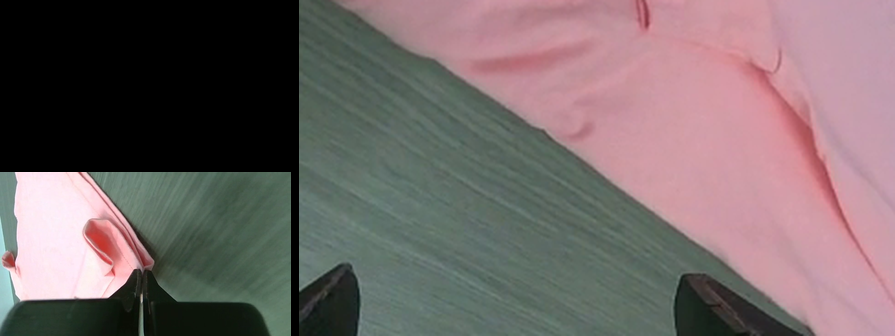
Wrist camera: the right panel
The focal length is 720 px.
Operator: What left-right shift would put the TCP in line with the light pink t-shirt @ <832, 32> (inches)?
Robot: 6.6 inches to the right
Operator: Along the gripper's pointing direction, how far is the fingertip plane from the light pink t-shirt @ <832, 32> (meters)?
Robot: ~0.241 meters
